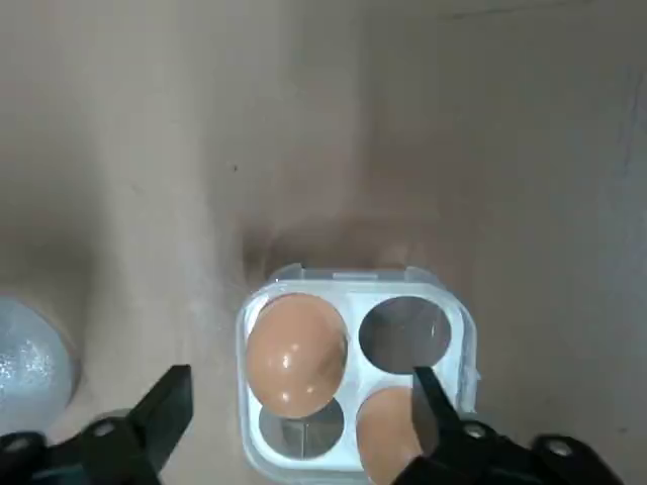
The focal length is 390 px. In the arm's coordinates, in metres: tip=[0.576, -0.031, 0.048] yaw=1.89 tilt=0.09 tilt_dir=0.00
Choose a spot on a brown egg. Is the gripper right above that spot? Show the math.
Brown egg: at (297, 348)
Spot straight below the gripper: (304, 375)
Error right in the picture ≈ -0.001 m
Error up in the picture ≈ 0.016 m
Picture right, in the arm's axes = (cos(yaw), sin(yaw)) = (cos(1.89), sin(1.89)) = (-0.314, 0.949)
Picture up, in the arm's axes = (-sin(yaw), cos(yaw)) = (-0.949, -0.314)
Move = error right × picture right + error up × picture up = -0.001 × (-0.314, 0.949) + 0.016 × (-0.949, -0.314) = (-0.015, -0.006) m
Target = tip + move = (0.576, -0.031) + (-0.015, -0.006) = (0.561, -0.037) m
Distance to move = √((-0.015)² + (-0.006)²) = 0.016 m
Lined up (within 0.02 m)? 0.016 < 0.02, so yes
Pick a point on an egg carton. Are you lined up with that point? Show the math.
Egg carton: at (308, 450)
Spot straight below the gripper: (304, 375)
Error right in the picture ≈ 0.000 m
Error up in the picture ≈ -0.052 m
Picture right, in the arm's axes = (cos(yaw), sin(yaw)) = (cos(1.89), sin(1.89)) = (-0.314, 0.949)
Picture up, in the arm's axes = (-sin(yaw), cos(yaw)) = (-0.949, -0.314)
Move = error right × picture right + error up × picture up = 0.000 × (-0.314, 0.949) + (-0.052) × (-0.949, -0.314) = (0.049, 0.016) m
Target = tip + move = (0.576, -0.031) + (0.049, 0.016) = (0.625, -0.015) m
Distance to move = √(0.049² + 0.016²) = 0.052 m
Lined up (within 0.02 m)? 0.052 ≥ 0.02, so no
